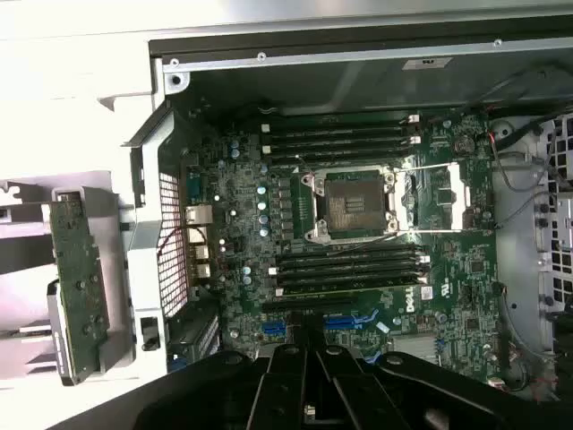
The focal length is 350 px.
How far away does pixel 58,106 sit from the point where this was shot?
368 mm

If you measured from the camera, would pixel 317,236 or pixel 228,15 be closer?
pixel 228,15

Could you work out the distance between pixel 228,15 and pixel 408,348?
332 mm

